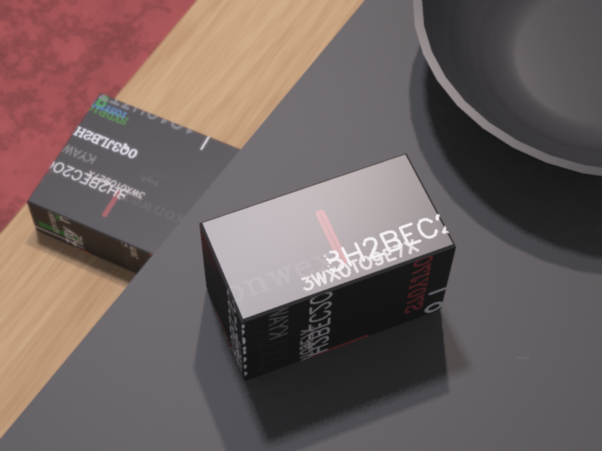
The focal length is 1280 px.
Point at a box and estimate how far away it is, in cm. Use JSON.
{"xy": [326, 264], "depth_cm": 36.6}
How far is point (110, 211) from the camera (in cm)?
78.0
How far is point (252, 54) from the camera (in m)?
0.888
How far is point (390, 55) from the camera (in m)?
0.457
